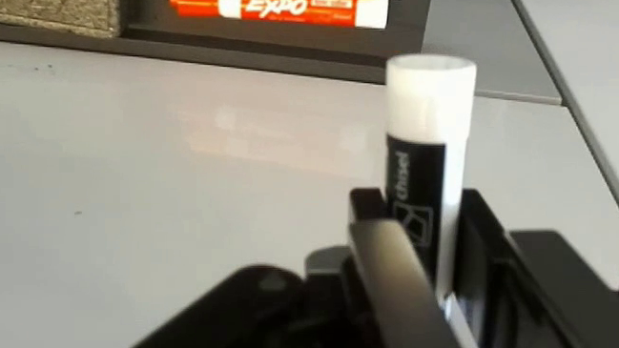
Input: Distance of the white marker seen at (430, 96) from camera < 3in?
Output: No.
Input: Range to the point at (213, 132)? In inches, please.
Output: Approximately 14in.
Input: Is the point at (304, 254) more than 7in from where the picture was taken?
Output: Yes.
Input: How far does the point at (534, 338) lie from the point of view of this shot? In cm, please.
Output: About 12cm from the camera.
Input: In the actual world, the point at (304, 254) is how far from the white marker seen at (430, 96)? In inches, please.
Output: Close to 6in.
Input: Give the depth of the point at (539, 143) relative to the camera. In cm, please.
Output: Roughly 37cm from the viewpoint.
